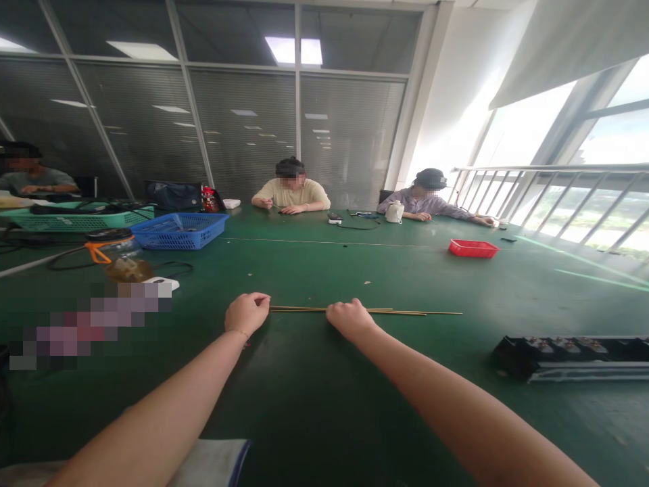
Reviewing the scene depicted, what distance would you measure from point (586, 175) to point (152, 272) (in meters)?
2.106

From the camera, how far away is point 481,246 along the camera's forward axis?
2.741 ft

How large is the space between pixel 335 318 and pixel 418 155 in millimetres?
2674

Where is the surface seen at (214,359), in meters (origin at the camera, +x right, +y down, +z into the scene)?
(-0.148, 0.207, 0.288)

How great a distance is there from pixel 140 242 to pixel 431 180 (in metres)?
1.621

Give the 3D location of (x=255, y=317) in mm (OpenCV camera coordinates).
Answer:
(-119, 170, 371)

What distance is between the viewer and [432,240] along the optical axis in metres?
1.003

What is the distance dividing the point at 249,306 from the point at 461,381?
32.9 centimetres

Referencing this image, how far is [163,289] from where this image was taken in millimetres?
454

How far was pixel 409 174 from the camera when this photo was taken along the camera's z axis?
243.7cm

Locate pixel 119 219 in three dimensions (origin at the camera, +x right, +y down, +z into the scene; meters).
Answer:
(-0.846, -0.131, 0.913)

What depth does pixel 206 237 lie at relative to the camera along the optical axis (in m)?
0.814

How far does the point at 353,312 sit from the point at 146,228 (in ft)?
3.080

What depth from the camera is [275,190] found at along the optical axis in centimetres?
167.3

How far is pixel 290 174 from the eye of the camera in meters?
1.512

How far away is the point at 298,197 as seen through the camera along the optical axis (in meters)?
1.723

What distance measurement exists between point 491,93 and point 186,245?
2.887 metres

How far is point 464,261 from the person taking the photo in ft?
2.470
